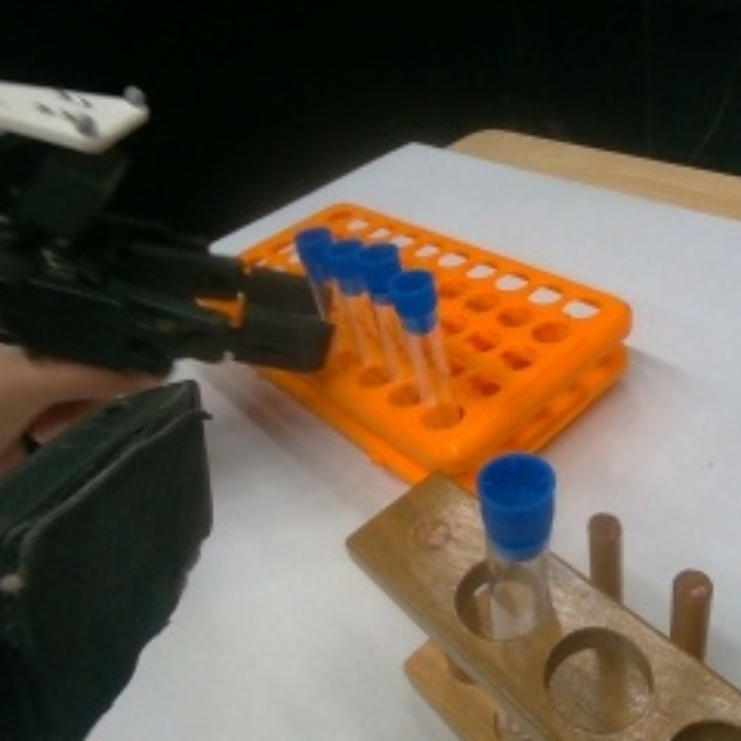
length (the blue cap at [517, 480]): 2 centimetres
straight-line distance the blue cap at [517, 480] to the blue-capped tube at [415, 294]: 10 centimetres
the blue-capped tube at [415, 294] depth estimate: 23 centimetres
